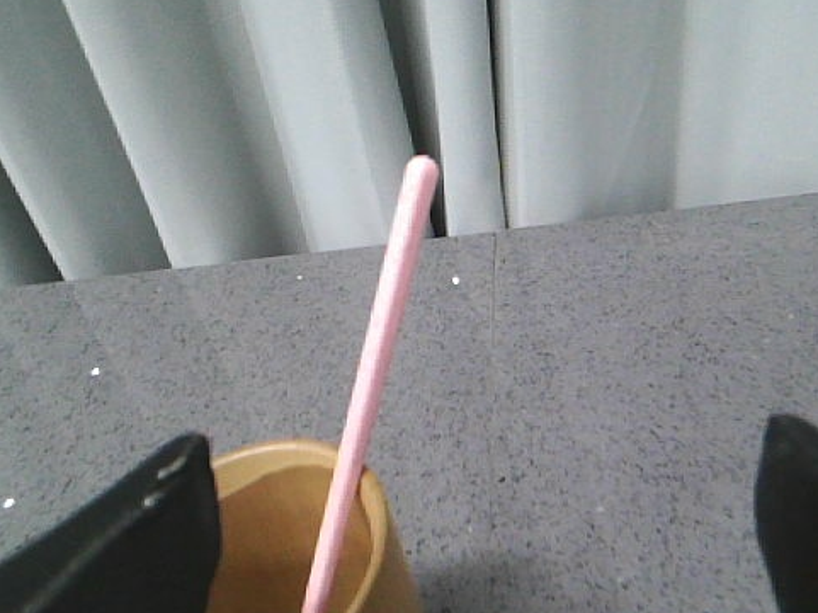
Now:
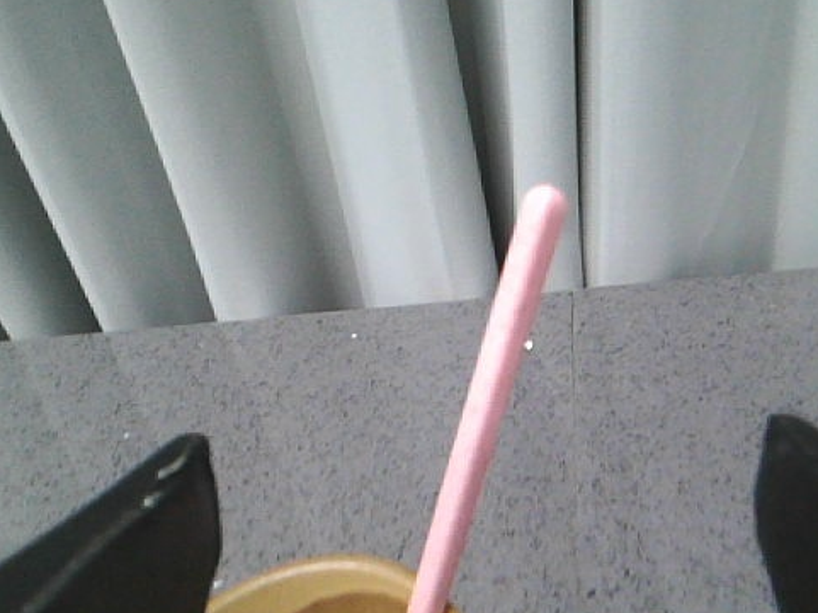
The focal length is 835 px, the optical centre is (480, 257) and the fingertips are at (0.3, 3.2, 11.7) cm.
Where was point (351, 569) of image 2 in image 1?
[292, 449]
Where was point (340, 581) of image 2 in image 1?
[284, 458]
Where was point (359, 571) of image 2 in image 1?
[299, 450]
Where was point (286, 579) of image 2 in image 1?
[239, 460]
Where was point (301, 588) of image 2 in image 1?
[252, 466]
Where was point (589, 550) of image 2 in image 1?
[501, 447]
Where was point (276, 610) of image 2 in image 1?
[232, 483]
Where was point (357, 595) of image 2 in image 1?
[298, 468]
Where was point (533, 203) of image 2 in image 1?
[412, 169]
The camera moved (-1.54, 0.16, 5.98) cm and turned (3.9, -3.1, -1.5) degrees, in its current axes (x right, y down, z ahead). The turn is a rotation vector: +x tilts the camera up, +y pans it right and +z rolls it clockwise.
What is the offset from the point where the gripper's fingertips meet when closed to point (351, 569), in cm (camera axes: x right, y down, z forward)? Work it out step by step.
In image 1: (292, 449)
Lens distortion: small
With the camera's turn undone = (292, 449) rotated by (-3.9, 3.1, 1.5) degrees = (330, 503)
Shift in y = 503 − 569 = -66 px
Pixels from centre = 503 − 257 = 246 px
Depth = (focal length × move down − pixels from centre × move ahead) ÷ shift = (835 × 0.16 − 246 × 5.98) ÷ (-66) = (133.6 − 1471.08) ÷ (-66) = -1337.48 ÷ (-66) = 20.3 cm
Right of the camera = (x − centre x) × depth ÷ focal length = (351 − 480) × 20.3 ÷ 835 = -3.1 cm
Down from the camera = (y − centre y) × depth ÷ focal length = (569 − 257) × 20.3 ÷ 835 = 7.6 cm
From the fingertips = (right, down, depth) − fingertips = (-3.1, 7.6, 20.3) − (0.3, 3.2, 11.7) = (-3.4, 4.4, 8.6) cm
Between the fingers? no
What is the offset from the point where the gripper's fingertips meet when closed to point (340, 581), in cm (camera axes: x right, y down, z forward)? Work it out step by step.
In image 1: (284, 458)
Lens distortion: small
With the camera's turn undone = (284, 458) rotated by (-3.9, 3.1, 1.5) degrees = (322, 512)
Shift in y = 512 − 581 = -69 px
Pixels from centre = 512 − 257 = 255 px
Depth = (focal length × move down − pixels from centre × move ahead) ÷ shift = (835 × 0.16 − 255 × 5.98) ÷ (-69) = (133.6 − 1524.9) ÷ (-69) = -1391.3 ÷ (-69) = 20.2 cm
Right of the camera = (x − centre x) × depth ÷ focal length = (340 − 480) × 20.2 ÷ 835 = -3.4 cm
Down from the camera = (y − centre y) × depth ÷ focal length = (581 − 257) × 20.2 ÷ 835 = 7.8 cm
From the fingertips = (right, down, depth) − fingertips = (-3.4, 7.8, 20.2) − (0.3, 3.2, 11.7) = (-3.7, 4.6, 8.5) cm
Between the fingers? no
